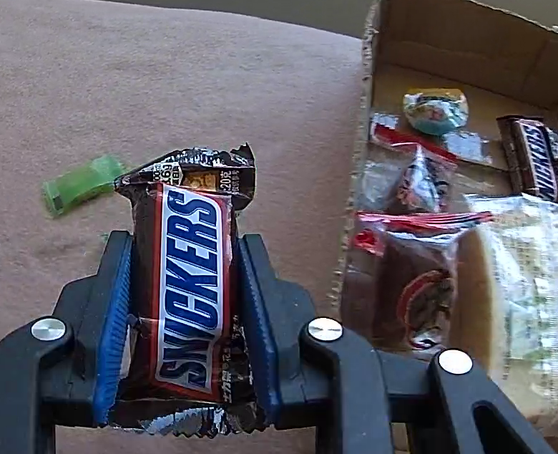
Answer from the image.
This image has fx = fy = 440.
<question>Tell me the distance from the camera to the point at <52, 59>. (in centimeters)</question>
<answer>It's roughly 27.4 centimeters from the lens.</answer>
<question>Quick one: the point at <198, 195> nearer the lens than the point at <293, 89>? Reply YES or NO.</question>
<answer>YES</answer>
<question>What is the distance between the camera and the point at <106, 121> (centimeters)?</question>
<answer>Close to 25.1 centimeters.</answer>
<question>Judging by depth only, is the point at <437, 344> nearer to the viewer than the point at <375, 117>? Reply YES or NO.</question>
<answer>YES</answer>
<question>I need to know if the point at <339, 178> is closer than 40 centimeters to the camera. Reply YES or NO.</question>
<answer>YES</answer>
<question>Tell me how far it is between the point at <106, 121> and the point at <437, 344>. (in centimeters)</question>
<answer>Roughly 22.1 centimeters.</answer>
